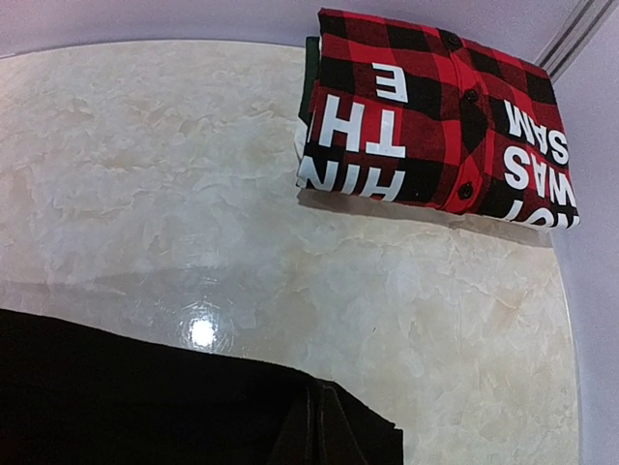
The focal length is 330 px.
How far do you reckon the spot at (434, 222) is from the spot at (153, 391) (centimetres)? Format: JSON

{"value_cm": 25.8}

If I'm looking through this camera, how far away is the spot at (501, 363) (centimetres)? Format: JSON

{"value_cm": 23.4}

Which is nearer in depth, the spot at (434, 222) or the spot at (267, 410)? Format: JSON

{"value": "spot at (267, 410)"}

